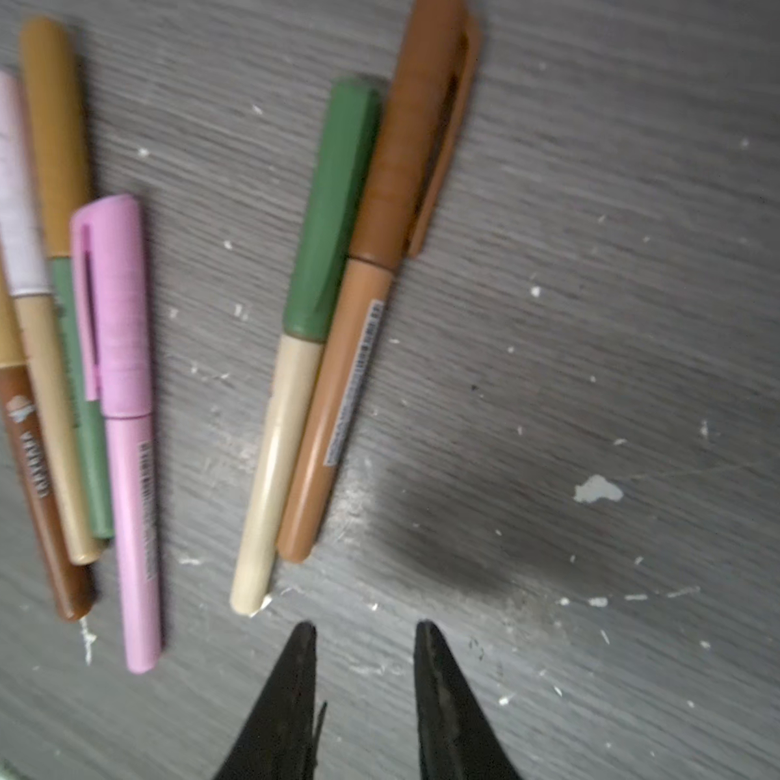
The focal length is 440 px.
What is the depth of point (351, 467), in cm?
12.3
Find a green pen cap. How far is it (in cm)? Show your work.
Pixel: (350, 128)
Opposite edges: (307, 203), (356, 214)
Size in pixels = √((356 - 307)² + (214 - 203)²) = 50 px
Real size ≈ 1.2 cm
Depth = focal length × real size / size in pixels = 440 × 1.2 / 50 = 10.6 cm
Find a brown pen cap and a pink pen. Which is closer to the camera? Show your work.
Brown pen cap: at (441, 44), depth ≈ 9.3 cm
Pink pen: at (107, 239), depth ≈ 11.6 cm
Compare the depths: 9.3 < 11.6
Closer: brown pen cap
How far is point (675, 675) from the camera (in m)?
0.110
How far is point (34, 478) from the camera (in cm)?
13.7
